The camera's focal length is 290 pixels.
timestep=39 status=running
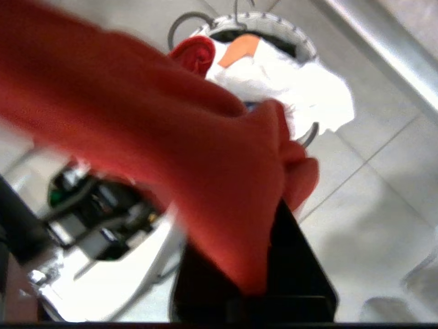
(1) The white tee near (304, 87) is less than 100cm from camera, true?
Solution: Yes.
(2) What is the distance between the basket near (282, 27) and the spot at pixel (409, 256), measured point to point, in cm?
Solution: 87.9cm.
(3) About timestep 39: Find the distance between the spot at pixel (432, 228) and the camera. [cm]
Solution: 100.6cm.
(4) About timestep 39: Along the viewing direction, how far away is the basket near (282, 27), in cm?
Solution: 69.4cm.
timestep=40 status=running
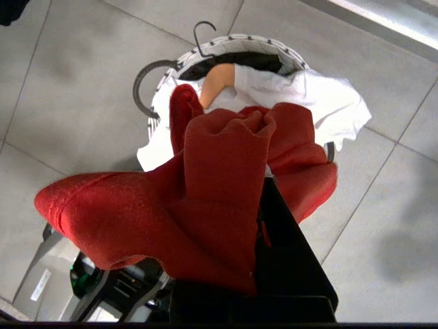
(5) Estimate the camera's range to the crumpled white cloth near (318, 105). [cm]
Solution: 54.9cm.
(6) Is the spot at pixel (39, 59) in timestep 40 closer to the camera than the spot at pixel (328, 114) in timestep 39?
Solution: No.
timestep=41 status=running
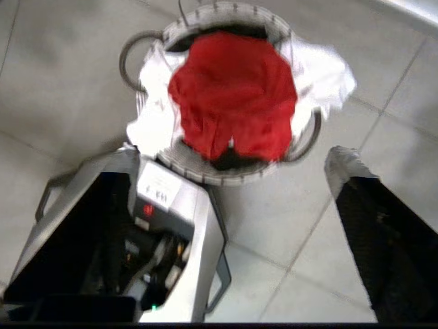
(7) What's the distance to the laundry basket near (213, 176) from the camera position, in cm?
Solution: 65.9cm.
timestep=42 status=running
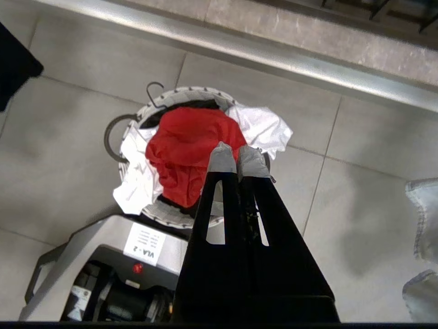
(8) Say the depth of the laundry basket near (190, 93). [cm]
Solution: 76.7cm.
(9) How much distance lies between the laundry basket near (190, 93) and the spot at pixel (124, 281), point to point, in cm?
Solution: 55.1cm.
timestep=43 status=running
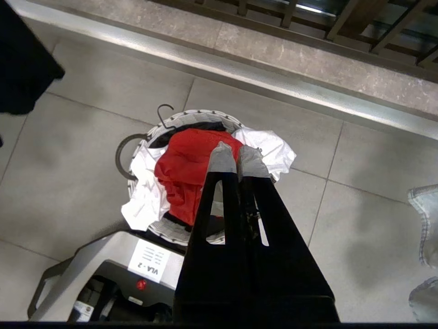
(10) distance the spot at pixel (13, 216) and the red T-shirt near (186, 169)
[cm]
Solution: 85.8cm.
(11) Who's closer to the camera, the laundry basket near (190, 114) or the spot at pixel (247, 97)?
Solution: The laundry basket near (190, 114).
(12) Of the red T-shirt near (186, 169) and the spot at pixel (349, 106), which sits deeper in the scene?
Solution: The spot at pixel (349, 106).
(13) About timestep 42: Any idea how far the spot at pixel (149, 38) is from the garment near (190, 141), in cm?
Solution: 60.6cm.
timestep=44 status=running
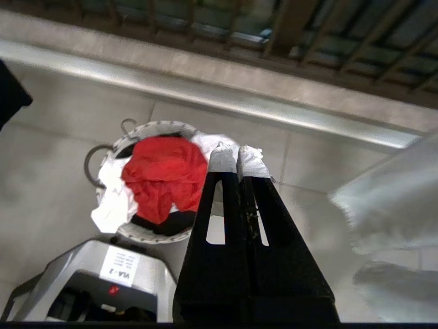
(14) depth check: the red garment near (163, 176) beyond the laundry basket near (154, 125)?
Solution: No.
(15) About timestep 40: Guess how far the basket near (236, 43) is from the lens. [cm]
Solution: 59.3cm.
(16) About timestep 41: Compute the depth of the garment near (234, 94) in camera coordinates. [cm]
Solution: 51.2cm.
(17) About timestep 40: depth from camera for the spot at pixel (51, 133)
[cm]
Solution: 104.1cm.
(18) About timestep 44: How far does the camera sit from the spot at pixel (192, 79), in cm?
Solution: 103.6cm.
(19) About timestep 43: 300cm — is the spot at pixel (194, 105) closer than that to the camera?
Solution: Yes.
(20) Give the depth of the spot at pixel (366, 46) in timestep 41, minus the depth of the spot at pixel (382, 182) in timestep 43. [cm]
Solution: -24.0cm.
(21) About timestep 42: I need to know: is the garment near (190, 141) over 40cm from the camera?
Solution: Yes.
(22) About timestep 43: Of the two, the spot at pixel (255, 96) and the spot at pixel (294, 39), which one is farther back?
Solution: The spot at pixel (255, 96).
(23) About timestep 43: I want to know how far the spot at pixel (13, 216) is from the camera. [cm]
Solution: 111.3cm.
